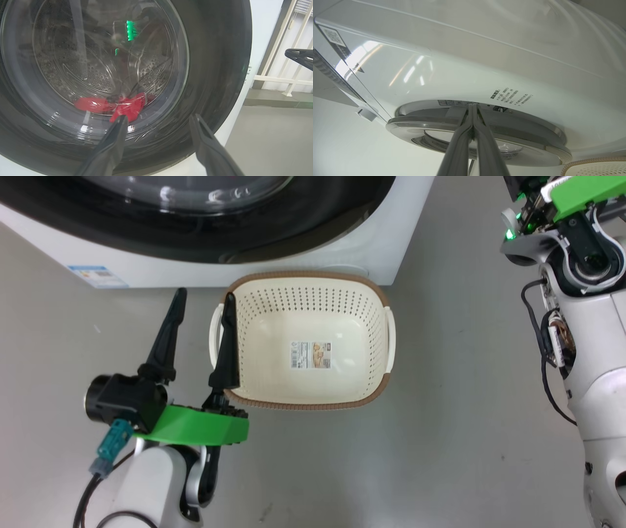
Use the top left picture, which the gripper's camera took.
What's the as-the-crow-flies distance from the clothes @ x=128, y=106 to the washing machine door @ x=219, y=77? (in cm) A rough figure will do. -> About 21 cm.
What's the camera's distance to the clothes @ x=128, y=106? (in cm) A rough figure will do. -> Looks like 37 cm.
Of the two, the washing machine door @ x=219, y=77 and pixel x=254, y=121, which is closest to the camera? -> That's the washing machine door @ x=219, y=77.
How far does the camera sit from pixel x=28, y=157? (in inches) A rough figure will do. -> It's roughly 11 in from the lens.
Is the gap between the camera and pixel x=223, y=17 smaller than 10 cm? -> Nope
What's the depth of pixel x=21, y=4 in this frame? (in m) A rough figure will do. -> 0.21 m, roughly.
